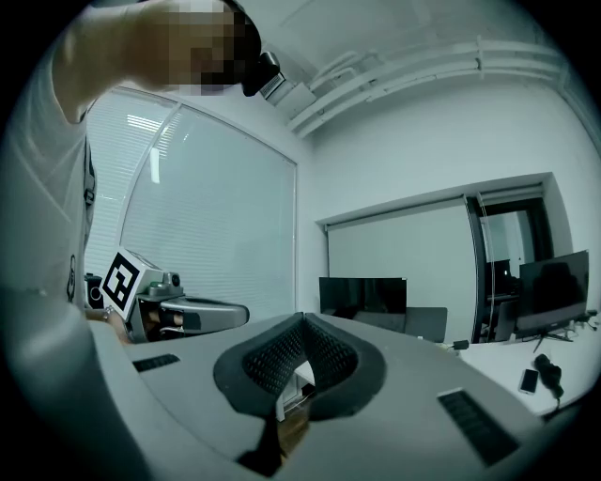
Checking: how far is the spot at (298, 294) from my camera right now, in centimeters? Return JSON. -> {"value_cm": 130.9}
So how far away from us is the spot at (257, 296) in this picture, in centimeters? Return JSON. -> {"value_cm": 104.0}
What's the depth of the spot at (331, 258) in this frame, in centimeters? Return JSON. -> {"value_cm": 156.7}
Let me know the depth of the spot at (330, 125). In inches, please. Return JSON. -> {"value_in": 65.4}
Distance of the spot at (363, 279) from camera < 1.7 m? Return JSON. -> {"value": true}
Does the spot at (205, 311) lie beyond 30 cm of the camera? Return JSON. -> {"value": false}
